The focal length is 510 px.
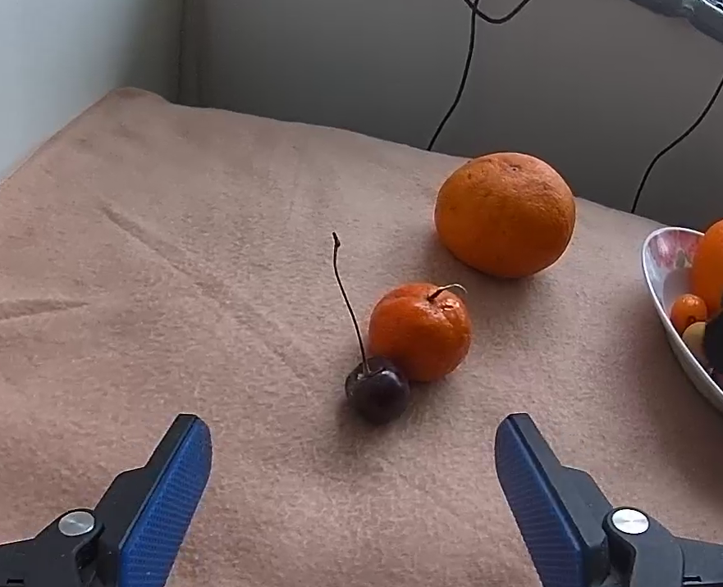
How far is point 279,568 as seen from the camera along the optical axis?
0.134m

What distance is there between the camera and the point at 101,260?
20.8 cm

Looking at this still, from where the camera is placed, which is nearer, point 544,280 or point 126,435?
point 126,435

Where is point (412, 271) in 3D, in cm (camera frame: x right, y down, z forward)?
(2.5, -1.1, 24.8)

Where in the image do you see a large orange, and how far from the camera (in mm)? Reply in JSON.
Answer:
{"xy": [505, 215], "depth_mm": 229}

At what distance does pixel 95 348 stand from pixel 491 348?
0.168 metres

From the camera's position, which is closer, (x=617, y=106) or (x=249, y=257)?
(x=249, y=257)

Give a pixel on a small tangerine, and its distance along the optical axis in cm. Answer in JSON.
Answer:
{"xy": [419, 329], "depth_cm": 18.6}

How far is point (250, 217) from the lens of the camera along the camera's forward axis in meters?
0.251

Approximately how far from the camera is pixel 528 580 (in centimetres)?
14.3

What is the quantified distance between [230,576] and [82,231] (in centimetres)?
17.4

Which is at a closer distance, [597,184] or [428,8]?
[428,8]

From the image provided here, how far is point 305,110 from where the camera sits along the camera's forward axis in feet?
1.535

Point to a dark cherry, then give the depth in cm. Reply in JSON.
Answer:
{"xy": [378, 391], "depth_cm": 17.3}

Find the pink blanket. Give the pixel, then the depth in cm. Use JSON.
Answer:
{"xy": [118, 254], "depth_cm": 21.2}

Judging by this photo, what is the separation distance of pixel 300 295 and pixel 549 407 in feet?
0.389

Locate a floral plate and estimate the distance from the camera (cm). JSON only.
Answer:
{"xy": [664, 270], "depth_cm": 26.8}

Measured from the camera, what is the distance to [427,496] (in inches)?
6.42

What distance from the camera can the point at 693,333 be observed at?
22.8cm

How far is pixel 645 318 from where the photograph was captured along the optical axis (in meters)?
0.263

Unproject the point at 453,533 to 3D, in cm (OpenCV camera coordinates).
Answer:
(3.1, 8.0, 15.3)

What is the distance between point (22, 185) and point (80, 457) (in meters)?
0.166
